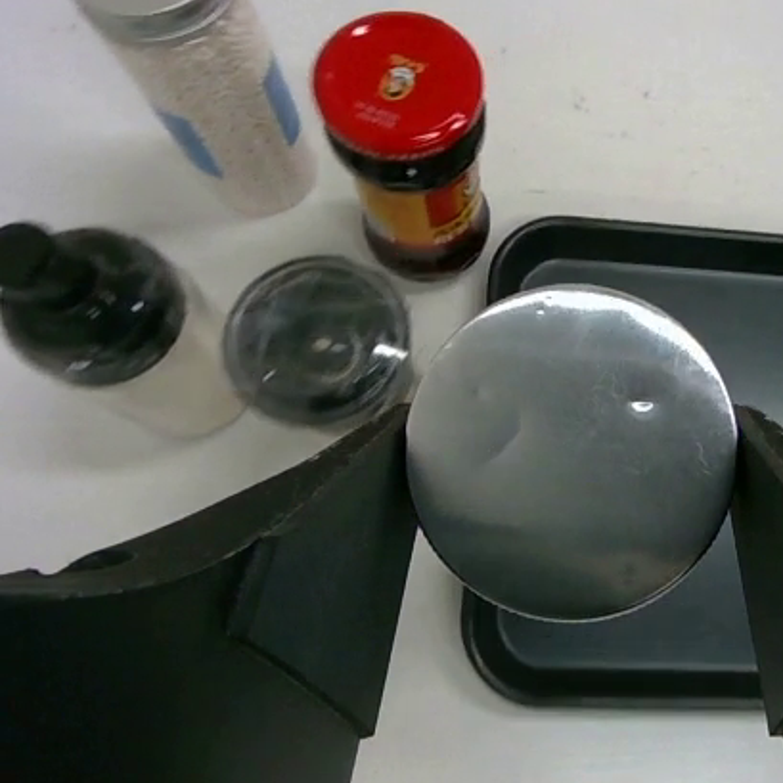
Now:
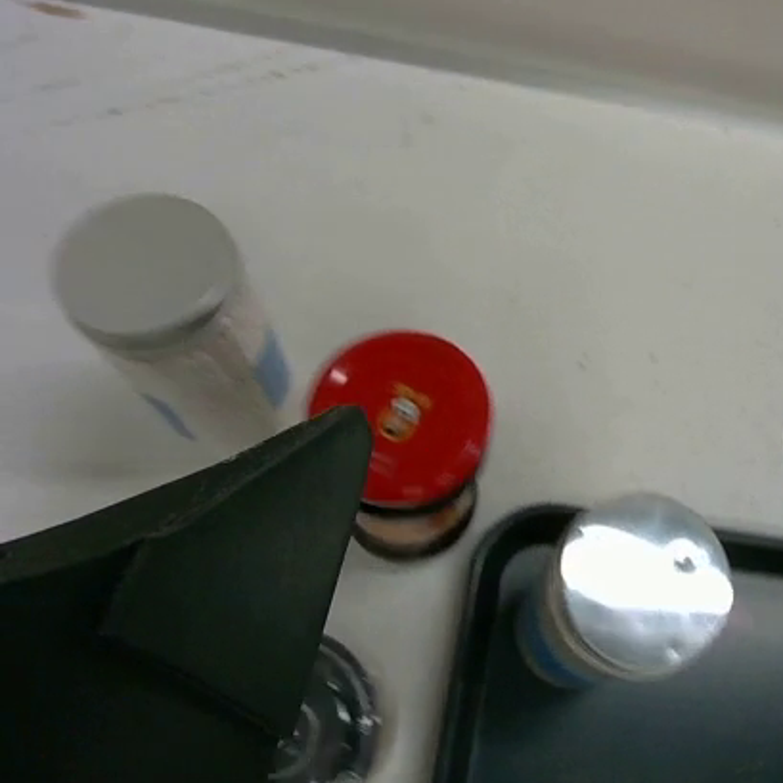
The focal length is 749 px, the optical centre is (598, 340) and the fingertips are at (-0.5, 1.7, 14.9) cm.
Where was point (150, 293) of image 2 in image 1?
out of view
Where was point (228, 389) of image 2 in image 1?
[239, 106]
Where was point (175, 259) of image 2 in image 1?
out of view
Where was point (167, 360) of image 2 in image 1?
[173, 53]
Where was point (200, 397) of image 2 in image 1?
[213, 112]
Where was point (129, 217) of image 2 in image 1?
out of view
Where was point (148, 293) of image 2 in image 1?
out of view
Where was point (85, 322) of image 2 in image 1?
[93, 6]
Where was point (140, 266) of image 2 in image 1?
out of view
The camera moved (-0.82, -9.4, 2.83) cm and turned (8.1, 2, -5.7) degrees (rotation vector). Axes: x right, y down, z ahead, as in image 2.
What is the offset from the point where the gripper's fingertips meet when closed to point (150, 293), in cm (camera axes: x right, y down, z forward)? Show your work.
In image 1: out of view, so can't triangulate
Depth by eye ≈ 25.4 cm
Right of the camera ≈ -15.4 cm
Down from the camera ≈ -1.6 cm
Offset = (right, down, depth) - fingertips = (-15.4, -1.6, 25.4) - (-0.5, 1.7, 14.9) = (-14.9, -3.3, 10.5) cm
Would the fingertips close on that exact spot? no
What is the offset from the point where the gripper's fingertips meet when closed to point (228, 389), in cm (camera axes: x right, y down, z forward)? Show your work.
In image 1: (239, 106)
Lens distortion: small
With the camera's turn undone = (239, 106) rotated by (-8.1, -2, 5.7) degrees = (240, 180)
Shift in y = 180 - 389 = -209 px
Pixels from centre = 180 - 340 = -160 px
Depth = (focal length × move down - pixels from centre × move ahead) / shift = (749 × (-9.4) - (-160) × 2.83) / (-209) = (-7040.6 - (-452.8)) / (-209) = -6587.8 / (-209) = 31.5 cm
Right of the camera = (x - centre x) × depth / focal length = (228 - 598) × 31.5 / 749 = -15.6 cm
Down from the camera = (y - centre y) × depth / focal length = (389 - 340) × 31.5 / 749 = 2.1 cm
Offset = (right, down, depth) - fingertips = (-15.6, 2.1, 31.5) - (-0.5, 1.7, 14.9) = (-15.1, 0.4, 16.6) cm
Would the fingertips close on that exact spot? no
